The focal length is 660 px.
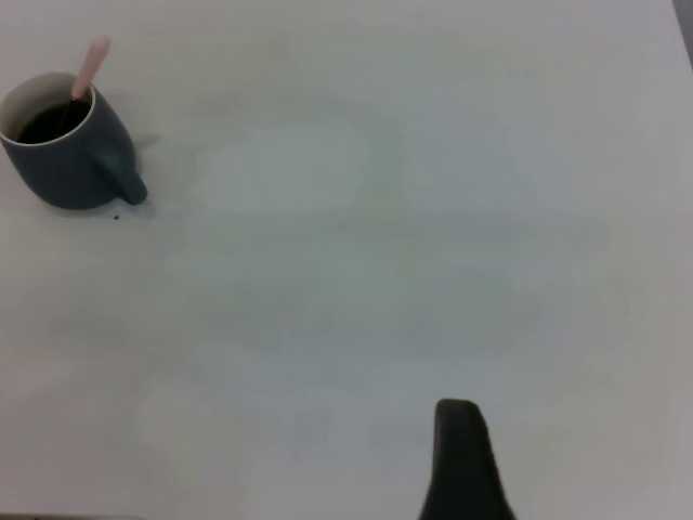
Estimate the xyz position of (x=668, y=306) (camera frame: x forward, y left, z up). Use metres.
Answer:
(0.466, -0.230, -0.028)

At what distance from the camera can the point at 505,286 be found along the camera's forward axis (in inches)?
18.76

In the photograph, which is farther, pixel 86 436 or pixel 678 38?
pixel 678 38

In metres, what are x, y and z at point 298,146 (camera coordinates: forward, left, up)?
(0.542, 0.035, 0.098)

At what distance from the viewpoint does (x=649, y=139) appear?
1.761ft

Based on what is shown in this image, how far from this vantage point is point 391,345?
0.456 metres

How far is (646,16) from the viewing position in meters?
0.604

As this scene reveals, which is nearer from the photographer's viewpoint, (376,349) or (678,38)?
(376,349)

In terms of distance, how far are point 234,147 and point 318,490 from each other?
11.06 inches

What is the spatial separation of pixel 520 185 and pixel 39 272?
371 mm

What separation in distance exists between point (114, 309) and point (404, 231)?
0.220 meters

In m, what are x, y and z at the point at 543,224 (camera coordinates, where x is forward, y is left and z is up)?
(0.500, -0.153, 0.031)

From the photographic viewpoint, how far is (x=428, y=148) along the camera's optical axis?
1.764ft

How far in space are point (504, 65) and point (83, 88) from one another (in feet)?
1.136

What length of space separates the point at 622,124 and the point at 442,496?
1.718 ft

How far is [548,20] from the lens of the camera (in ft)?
1.985

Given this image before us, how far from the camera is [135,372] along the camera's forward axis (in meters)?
0.452

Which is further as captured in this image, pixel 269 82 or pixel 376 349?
pixel 269 82

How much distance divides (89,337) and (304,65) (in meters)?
0.296

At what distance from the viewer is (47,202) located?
516 mm

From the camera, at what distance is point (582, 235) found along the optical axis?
1.623 ft
